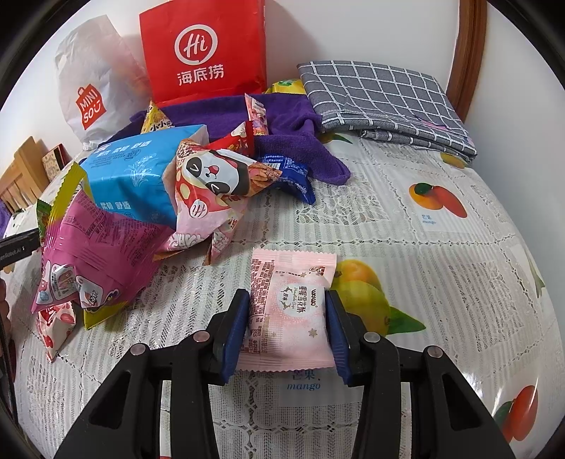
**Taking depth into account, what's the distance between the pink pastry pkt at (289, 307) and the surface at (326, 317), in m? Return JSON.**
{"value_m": 0.019}

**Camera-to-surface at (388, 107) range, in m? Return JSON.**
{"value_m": 0.297}

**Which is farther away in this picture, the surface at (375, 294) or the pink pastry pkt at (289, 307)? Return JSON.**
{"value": "surface at (375, 294)"}

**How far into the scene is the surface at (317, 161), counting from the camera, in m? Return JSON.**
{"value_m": 0.192}

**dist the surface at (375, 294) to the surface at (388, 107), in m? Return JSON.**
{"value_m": 0.336}

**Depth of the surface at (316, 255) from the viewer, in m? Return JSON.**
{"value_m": 0.137}

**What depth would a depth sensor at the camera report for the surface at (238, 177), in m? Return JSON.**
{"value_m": 0.129}

